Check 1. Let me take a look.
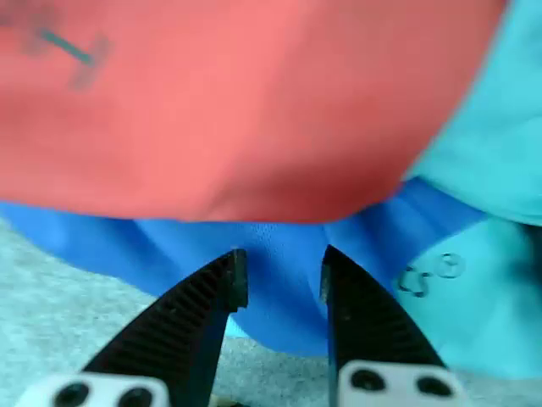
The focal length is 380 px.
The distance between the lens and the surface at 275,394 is 23.9 cm.
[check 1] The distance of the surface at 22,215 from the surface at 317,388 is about 18.9 cm.
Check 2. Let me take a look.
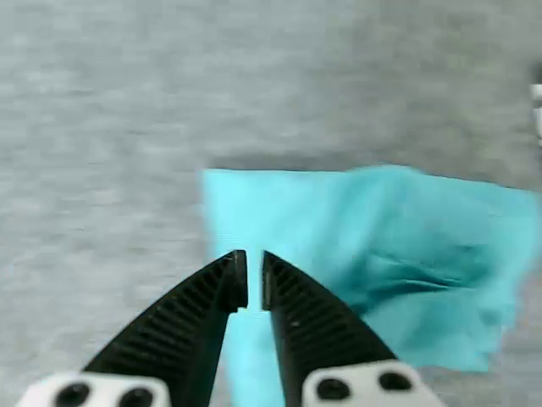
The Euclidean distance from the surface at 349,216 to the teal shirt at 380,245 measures 2.5 cm.
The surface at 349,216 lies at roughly 21.8 cm from the camera.
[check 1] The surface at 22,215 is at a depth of 17.5 cm.
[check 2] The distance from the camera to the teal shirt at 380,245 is 22.1 cm.
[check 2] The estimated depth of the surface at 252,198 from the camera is 21.8 cm.
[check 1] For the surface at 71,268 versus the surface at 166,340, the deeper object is the surface at 71,268.
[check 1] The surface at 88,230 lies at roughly 17.9 cm from the camera.
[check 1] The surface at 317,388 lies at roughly 23.6 cm from the camera.
